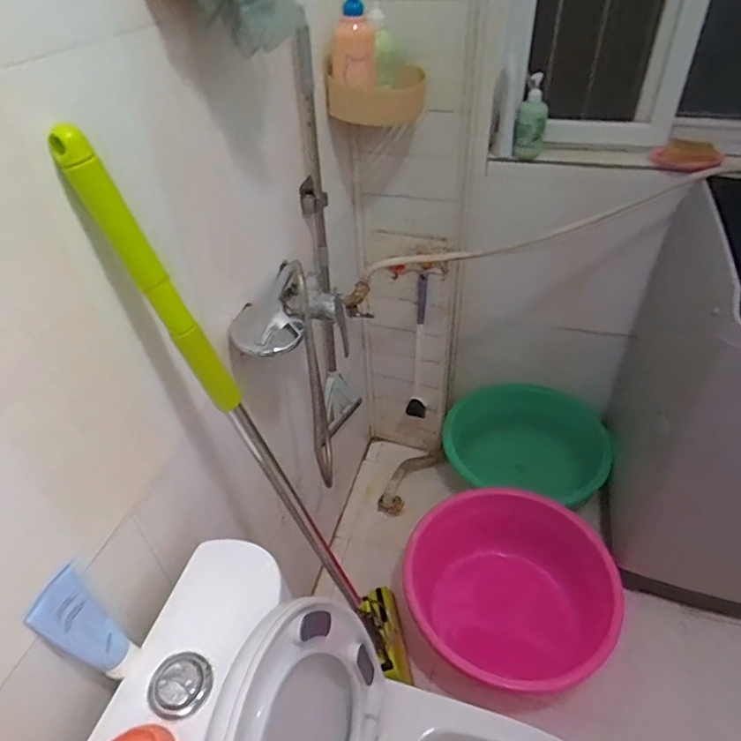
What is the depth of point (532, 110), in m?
1.26
